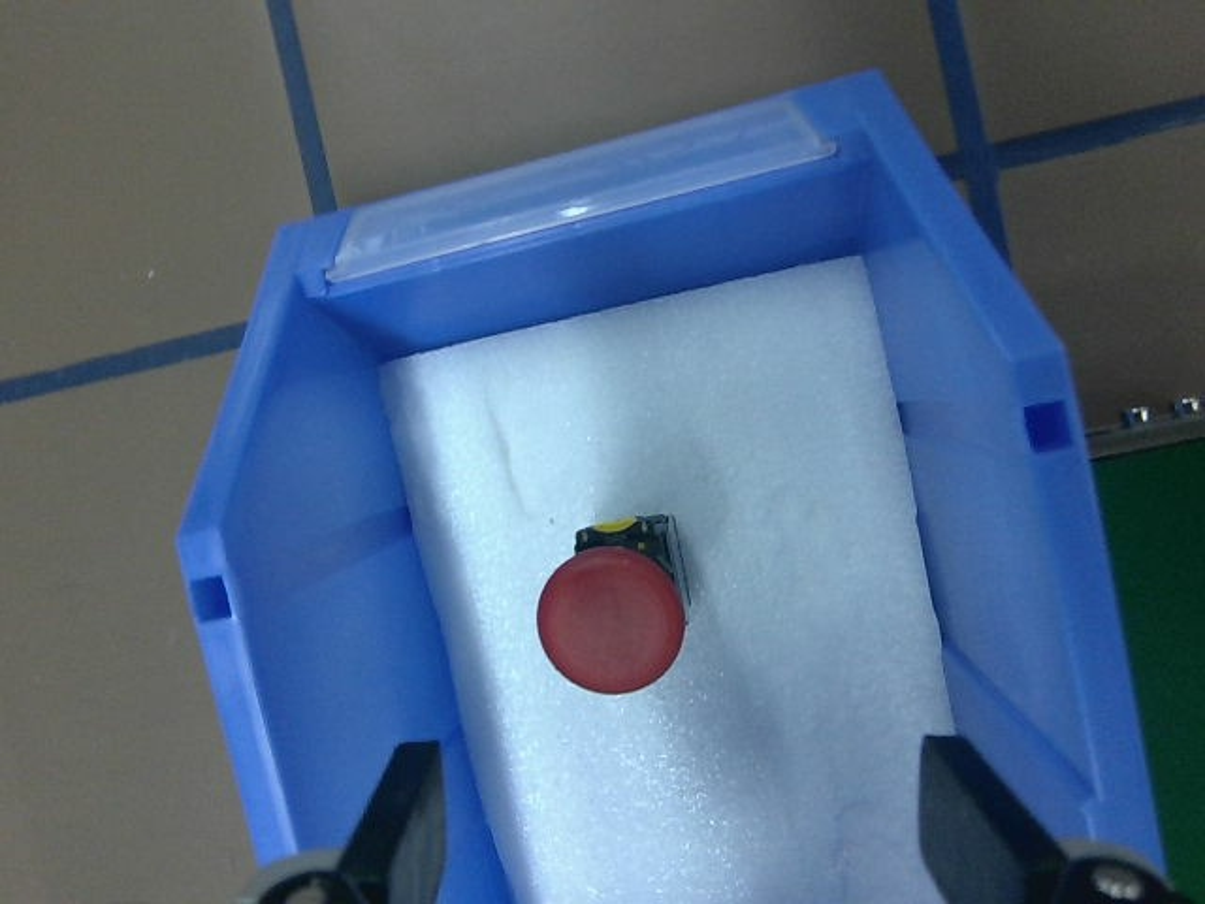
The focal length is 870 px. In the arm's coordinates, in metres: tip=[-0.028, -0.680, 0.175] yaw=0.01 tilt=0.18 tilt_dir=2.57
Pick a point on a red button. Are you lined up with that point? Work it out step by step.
Red button: at (612, 616)
Where the gripper would land: (709, 617)
Error right in the image ≈ -0.020 m
Error up in the image ≈ 0.016 m
Image right, in the arm's axes = (cos(yaw), sin(yaw)) = (cos(0.01), sin(0.01)) = (1.000, 0.010)
Image up, in the arm's axes = (-sin(yaw), cos(yaw)) = (-0.010, 1.000)
Move = error right × image right + error up × image up = -0.020 × (1.000, 0.010) + 0.016 × (-0.010, 1.000) = (-0.020, 0.016) m
Target = tip + move = (-0.028, -0.680) + (-0.020, 0.016) = (-0.048, -0.664) m
Length of the move = √((-0.020)² + 0.016²) = 0.026 m
Lined up (within 0.02 m)? 0.026 ≥ 0.02, so no
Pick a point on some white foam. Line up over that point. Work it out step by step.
White foam: at (729, 409)
Where the gripper would land: (709, 617)
Error right in the image ≈ 0.009 m
Error up in the image ≈ 0.070 m
Image right, in the arm's axes = (cos(yaw), sin(yaw)) = (cos(0.01), sin(0.01)) = (1.000, 0.010)
Image up, in the arm's axes = (-sin(yaw), cos(yaw)) = (-0.010, 1.000)
Move = error right × image right + error up × image up = 0.009 × (1.000, 0.010) + 0.070 × (-0.010, 1.000) = (0.008, 0.070) m
Target = tip + move = (-0.028, -0.680) + (0.008, 0.070) = (-0.020, -0.610) m
Length of the move = √(0.008² + 0.070²) = 0.070 m
Lined up already (within 0.02 m)? 0.070 ≥ 0.02, so no
